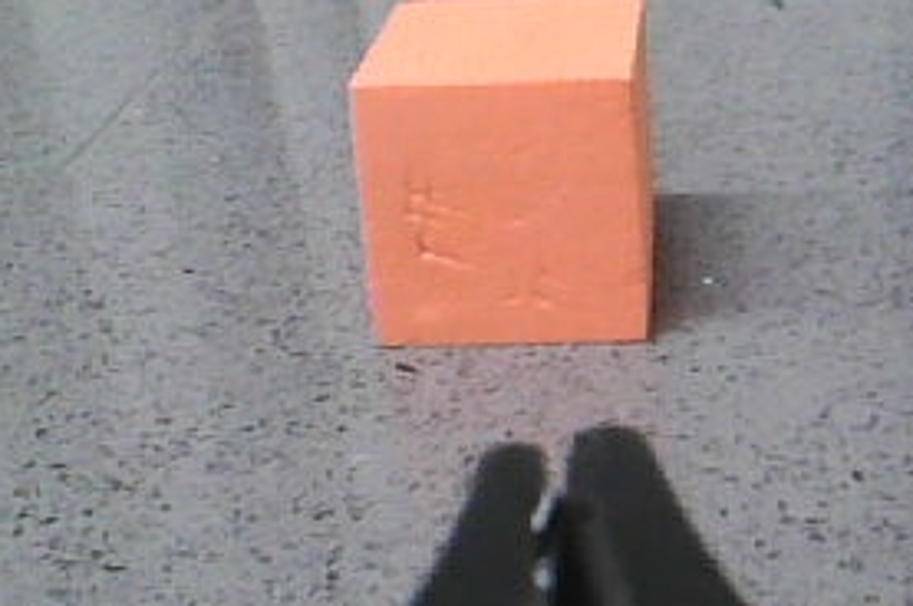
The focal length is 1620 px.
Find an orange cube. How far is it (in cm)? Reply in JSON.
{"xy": [505, 156], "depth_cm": 33.6}
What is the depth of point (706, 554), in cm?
9.6
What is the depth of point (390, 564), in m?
0.283
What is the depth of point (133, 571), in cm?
28.6
